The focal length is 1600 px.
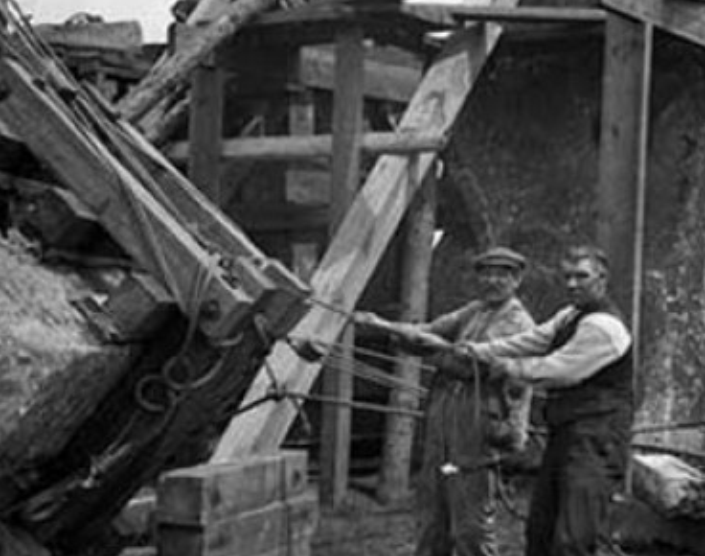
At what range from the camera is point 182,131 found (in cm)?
1079

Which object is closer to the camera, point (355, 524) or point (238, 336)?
point (238, 336)

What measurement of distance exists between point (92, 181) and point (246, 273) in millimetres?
723

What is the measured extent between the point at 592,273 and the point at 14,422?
2.34 meters

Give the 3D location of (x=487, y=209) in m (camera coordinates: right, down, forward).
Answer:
(0.91, -0.46, 10.76)

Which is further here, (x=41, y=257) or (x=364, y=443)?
(x=364, y=443)

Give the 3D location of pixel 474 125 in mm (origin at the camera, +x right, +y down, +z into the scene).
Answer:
(826, -1035, 10859)

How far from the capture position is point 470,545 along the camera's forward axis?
266 inches

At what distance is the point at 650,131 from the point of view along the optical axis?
10.3 metres

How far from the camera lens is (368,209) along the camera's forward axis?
889cm

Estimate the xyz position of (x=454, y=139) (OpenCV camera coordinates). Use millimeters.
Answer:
(695, -943, 10849)

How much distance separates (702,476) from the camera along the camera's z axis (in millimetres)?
7820

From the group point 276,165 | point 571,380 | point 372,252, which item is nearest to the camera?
point 571,380

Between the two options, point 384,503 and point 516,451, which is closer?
point 516,451

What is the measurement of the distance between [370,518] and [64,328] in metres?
3.34

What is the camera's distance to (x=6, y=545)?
6.54 meters

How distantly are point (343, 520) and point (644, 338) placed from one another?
2.33m

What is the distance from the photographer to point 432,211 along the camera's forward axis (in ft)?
32.0

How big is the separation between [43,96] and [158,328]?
106 centimetres

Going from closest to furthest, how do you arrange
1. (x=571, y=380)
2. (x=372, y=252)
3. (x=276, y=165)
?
(x=571, y=380)
(x=372, y=252)
(x=276, y=165)

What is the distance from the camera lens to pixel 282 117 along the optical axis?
1073cm

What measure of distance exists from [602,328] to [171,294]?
169 centimetres

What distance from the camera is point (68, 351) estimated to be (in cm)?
604
